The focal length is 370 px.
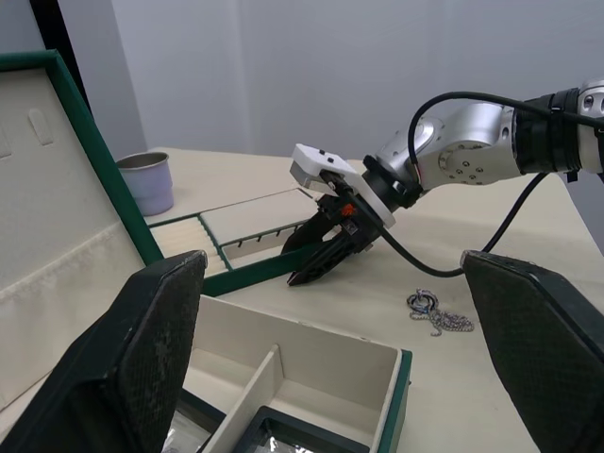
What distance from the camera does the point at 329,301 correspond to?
1.127ft

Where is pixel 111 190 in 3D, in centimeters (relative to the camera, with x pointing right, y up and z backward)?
(-13.8, 2.7, -26.7)

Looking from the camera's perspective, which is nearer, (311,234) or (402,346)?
(402,346)

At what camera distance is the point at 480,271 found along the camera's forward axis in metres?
0.09

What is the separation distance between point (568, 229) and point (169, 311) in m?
0.48

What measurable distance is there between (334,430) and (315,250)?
0.18 m

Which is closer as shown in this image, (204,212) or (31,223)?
(31,223)

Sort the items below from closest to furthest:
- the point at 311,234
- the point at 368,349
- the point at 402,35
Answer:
the point at 368,349
the point at 311,234
the point at 402,35

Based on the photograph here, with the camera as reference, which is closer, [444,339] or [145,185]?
[444,339]

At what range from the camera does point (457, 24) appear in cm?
81.7

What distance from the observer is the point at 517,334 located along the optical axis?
0.08 metres

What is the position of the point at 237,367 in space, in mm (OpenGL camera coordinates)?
(-48, -103, -271)

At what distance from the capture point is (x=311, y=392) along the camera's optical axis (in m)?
0.25

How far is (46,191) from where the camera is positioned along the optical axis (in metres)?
0.25

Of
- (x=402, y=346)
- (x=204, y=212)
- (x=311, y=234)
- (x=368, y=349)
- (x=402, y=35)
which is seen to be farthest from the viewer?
(x=402, y=35)

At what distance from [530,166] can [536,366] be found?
26.7 centimetres

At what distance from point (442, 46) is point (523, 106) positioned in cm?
67.5

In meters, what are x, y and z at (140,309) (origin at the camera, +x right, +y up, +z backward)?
(-0.029, -0.015, -0.067)

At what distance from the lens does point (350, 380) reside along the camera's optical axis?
23.4 cm

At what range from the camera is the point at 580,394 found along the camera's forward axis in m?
0.06

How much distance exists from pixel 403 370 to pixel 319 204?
193 millimetres

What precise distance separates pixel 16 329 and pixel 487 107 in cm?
37.3

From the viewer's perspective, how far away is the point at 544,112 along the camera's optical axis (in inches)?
10.54
